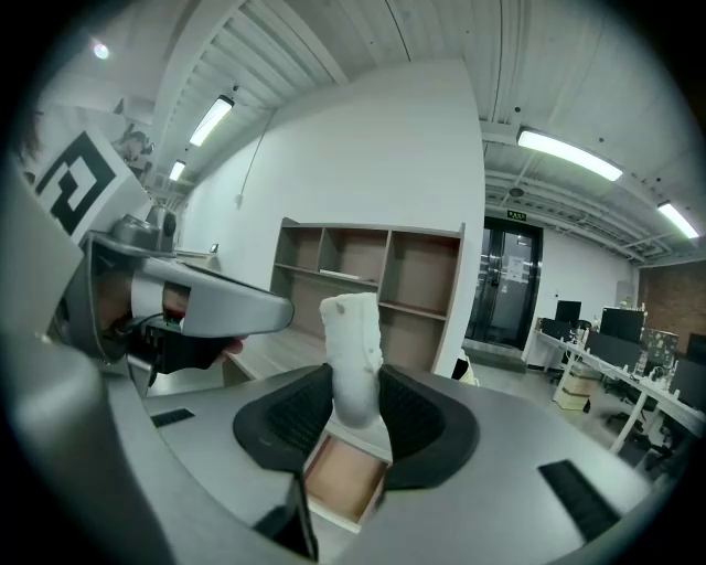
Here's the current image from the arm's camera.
Operator: Say the depth of pixel (418, 222). In millimeters, please.
Robot: 668
Operator: Measure how much further back pixel (441, 263) is relative to pixel (296, 402). In millimeters, please.
Robot: 557
Operator: Which is closer to the camera if you compare pixel (485, 280) and pixel (274, 248)?
Robot: pixel (274, 248)
Operator: camera to pixel (364, 231) distance pls
In millimeters, please.
Robot: 676
Operator: How far off is pixel (418, 222) from pixel (342, 137), in millimeters?
Robot: 772
Operator: So how far away from us is pixel (342, 137) in this picture, in millimeters?
Robot: 854
Operator: What is the direct line distance between pixel (441, 263) and pixel (296, 402), in millimeters?
Robot: 683
